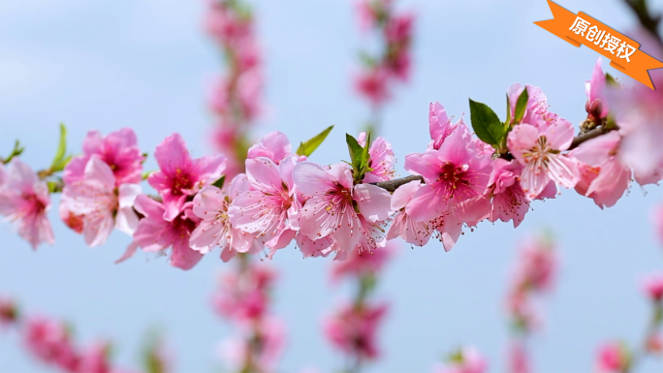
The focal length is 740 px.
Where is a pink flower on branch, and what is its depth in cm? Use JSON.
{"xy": [339, 205], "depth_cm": 28.6}
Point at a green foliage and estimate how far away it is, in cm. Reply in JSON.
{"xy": [359, 157], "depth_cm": 27.1}
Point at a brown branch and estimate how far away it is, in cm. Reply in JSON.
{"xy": [575, 143], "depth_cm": 26.9}
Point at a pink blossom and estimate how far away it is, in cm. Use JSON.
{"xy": [450, 179], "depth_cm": 27.5}
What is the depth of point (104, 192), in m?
0.326
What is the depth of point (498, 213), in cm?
28.1
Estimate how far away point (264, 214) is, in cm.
29.2
